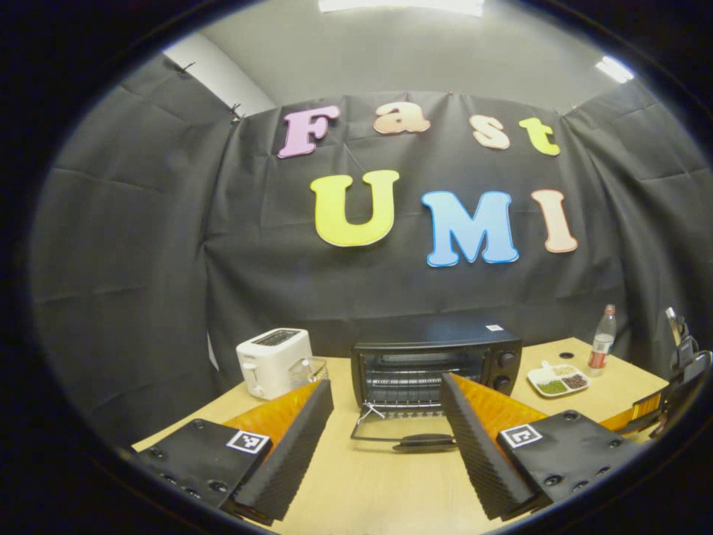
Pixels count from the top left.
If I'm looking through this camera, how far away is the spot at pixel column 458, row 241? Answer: 83.3 cm
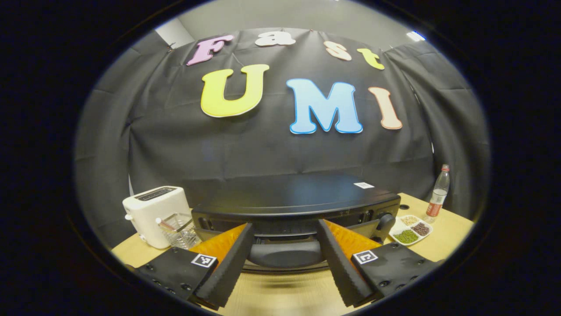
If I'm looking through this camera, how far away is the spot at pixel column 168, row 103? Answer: 51.7 cm
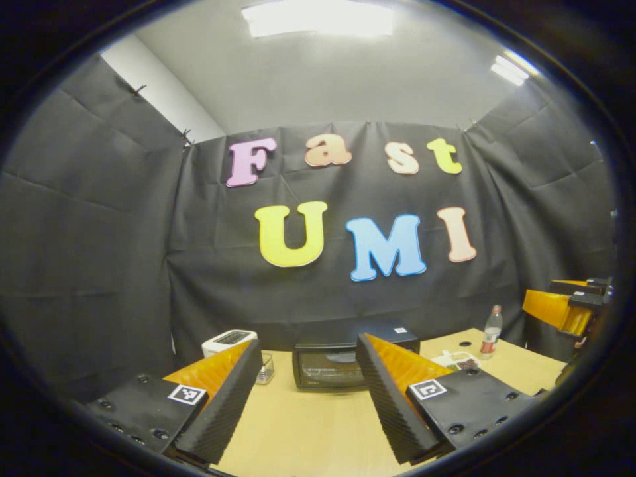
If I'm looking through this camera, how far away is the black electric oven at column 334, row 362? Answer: 49.9 cm
